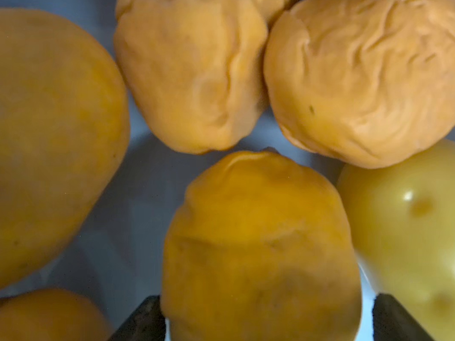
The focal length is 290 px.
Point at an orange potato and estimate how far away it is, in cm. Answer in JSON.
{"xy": [262, 249], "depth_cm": 7.4}
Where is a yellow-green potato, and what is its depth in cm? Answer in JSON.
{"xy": [448, 257], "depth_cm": 9.2}
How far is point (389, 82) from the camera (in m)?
0.07
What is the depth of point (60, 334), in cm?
7.9
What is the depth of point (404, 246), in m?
0.10
